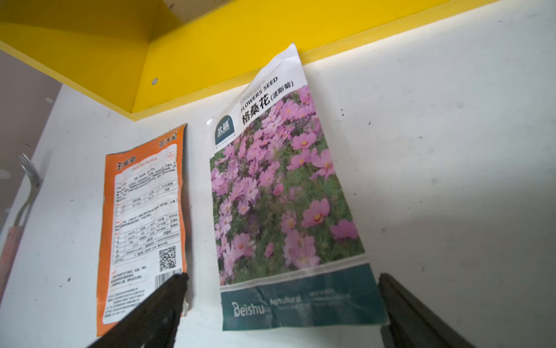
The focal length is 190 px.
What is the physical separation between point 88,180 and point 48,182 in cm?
10.6

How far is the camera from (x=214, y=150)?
18.0 centimetres

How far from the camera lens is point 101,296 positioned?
18.4 centimetres

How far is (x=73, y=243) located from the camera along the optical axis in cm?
22.7

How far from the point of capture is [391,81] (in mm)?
140

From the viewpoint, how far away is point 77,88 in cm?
19.9

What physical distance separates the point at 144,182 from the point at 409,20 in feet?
0.89

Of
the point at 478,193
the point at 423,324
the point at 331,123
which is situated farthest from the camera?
the point at 331,123

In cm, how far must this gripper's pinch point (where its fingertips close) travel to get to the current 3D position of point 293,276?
1.3

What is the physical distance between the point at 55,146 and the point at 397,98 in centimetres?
48.2

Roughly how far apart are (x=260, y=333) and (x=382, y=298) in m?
0.09

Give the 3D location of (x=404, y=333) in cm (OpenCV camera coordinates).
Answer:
(4.5, 5.4, 7.0)

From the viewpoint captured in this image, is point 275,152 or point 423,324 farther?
point 275,152

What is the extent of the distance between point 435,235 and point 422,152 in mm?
46

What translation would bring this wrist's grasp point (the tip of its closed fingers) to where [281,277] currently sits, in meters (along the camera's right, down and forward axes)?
(0.001, 0.005, 0.015)

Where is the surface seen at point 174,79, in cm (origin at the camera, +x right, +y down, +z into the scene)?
(-12.2, -10.1, 22.7)

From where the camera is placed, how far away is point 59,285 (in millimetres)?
215

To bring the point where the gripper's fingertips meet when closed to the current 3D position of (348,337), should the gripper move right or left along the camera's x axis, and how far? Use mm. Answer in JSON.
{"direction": "right", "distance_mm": 39}

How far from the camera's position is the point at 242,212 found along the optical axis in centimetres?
14.0

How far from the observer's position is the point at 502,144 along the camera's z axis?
0.351ft

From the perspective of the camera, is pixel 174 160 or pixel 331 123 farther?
pixel 174 160

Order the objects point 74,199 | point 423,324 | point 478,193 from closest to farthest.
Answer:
point 423,324 < point 478,193 < point 74,199

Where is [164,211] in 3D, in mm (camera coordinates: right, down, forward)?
(-107, 34, 182)

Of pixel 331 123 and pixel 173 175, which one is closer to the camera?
pixel 331 123

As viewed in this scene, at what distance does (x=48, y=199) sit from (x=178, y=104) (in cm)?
24.6

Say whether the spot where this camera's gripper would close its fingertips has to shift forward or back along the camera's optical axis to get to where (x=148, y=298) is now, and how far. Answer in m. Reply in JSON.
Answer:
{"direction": "back", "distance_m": 0.019}

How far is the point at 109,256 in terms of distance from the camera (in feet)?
0.64
